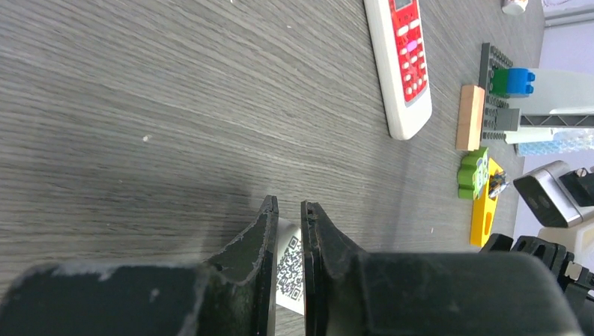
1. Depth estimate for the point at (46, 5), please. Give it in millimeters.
Roughly 99 mm.
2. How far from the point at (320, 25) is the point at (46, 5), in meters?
Best guess: 0.131 m.
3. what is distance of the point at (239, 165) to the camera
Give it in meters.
About 0.156 m from the camera.
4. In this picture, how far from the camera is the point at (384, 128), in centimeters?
About 25.3 cm.
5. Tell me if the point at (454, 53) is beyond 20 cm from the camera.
Yes.
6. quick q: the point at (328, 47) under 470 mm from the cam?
Yes.
